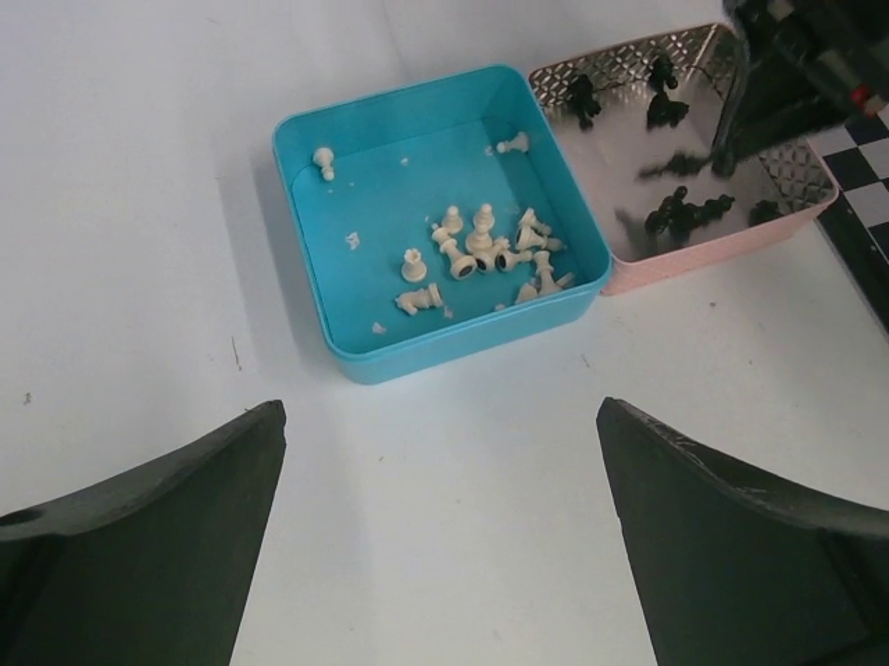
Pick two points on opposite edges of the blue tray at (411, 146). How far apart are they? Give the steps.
Real size ≈ 19.6 cm
Edges: (411, 87), (481, 349)
Size in pixels = √((481 − 411)² + (349 − 87)²) = 271 px
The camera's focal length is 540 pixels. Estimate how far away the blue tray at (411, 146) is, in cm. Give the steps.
Depth = focal length × real size / size in pixels = 540 × 19.6 / 271 = 39.1 cm
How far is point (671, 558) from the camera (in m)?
0.10
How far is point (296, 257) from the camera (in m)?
0.40
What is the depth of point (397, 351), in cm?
31.9
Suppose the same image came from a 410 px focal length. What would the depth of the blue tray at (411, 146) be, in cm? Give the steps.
Depth = focal length × real size / size in pixels = 410 × 19.6 / 271 = 29.7 cm
